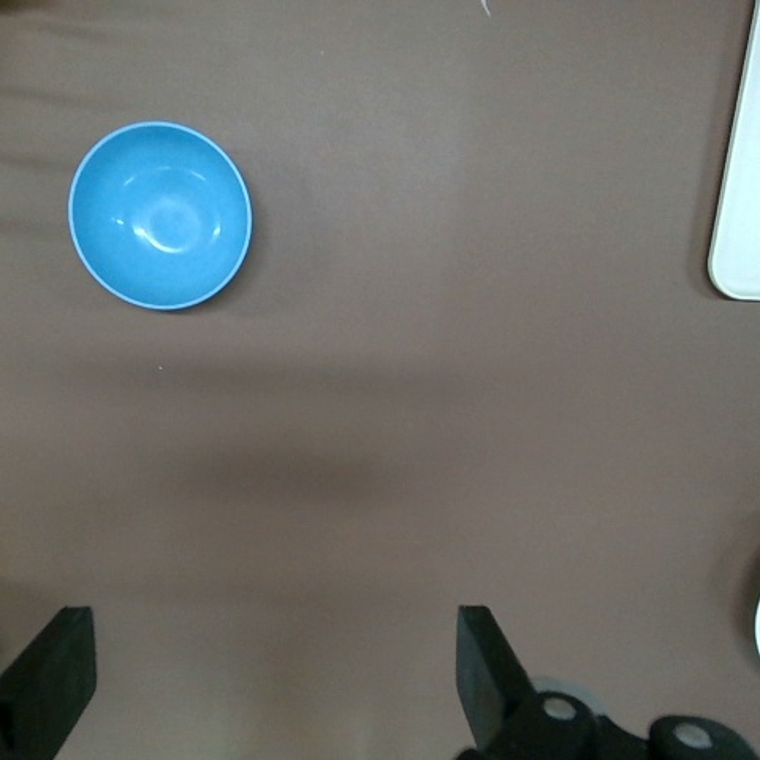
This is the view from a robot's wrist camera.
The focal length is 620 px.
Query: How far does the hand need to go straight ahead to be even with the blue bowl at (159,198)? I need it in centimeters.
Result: 34.2 cm
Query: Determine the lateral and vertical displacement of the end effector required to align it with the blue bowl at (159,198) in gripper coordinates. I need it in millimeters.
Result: Left by 117 mm, up by 184 mm
